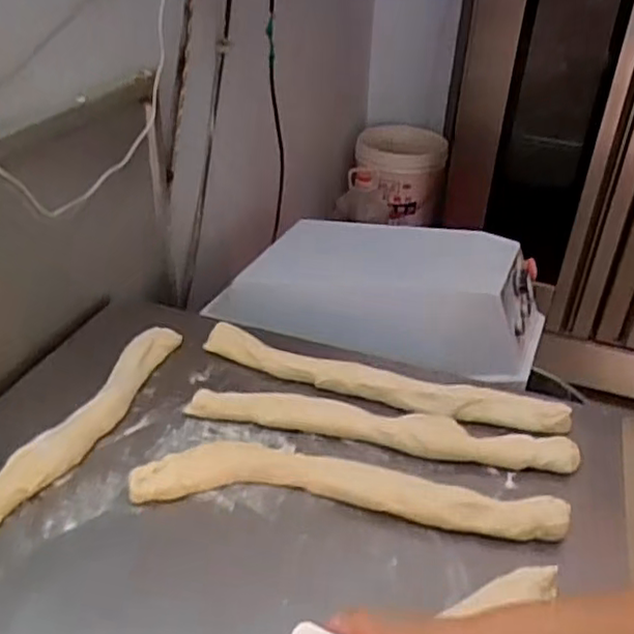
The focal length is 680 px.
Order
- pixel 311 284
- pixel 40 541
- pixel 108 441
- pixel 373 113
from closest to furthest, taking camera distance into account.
pixel 40 541, pixel 108 441, pixel 311 284, pixel 373 113

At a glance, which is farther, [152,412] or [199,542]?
[152,412]

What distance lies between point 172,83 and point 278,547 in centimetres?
83.3

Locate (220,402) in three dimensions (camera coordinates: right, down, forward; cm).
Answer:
(-12.5, 11.1, 88.0)

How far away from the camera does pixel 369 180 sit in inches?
79.90

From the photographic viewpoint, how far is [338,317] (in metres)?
1.28

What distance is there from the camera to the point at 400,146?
2147 millimetres

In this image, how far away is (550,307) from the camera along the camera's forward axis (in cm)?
197.3

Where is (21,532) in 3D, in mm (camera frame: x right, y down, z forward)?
(-315, 230, 725)

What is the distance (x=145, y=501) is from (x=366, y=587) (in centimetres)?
26.0

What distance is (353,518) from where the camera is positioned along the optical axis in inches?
29.66

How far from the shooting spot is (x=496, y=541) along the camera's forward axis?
2.407 ft

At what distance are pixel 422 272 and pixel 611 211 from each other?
0.79 m

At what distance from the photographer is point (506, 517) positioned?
2.409 feet

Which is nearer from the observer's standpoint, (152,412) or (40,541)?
(40,541)

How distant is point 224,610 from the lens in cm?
66.3

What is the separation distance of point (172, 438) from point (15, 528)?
204mm

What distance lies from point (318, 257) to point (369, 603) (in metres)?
0.73

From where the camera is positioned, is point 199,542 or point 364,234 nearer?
point 199,542

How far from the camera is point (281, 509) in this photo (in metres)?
0.76

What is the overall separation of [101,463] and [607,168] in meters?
1.45

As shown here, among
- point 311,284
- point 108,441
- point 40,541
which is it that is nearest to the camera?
point 40,541

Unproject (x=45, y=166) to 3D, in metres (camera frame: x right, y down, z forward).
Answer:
(-0.445, -0.246, 1.112)
